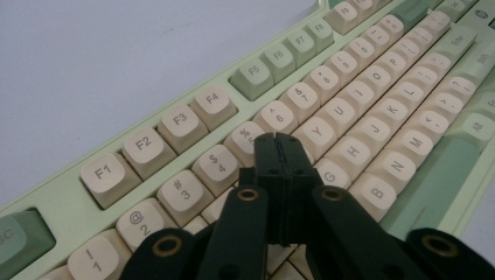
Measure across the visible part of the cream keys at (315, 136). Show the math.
Real span ≈ 1.6 cm
Edges: (305, 123), (325, 149)
Span in the image = √((325 − 305)² + (149 − 123)²) = 33 px
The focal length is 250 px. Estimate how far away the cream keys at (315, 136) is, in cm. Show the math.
Depth = focal length × real span / span in the image = 250 × 1.6 / 33 = 12.1 cm
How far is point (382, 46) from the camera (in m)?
0.159
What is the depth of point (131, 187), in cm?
10.7
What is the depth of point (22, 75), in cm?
17.7
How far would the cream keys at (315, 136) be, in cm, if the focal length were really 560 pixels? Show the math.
Depth = focal length × real span / span in the image = 560 × 1.6 / 33 = 27.2 cm
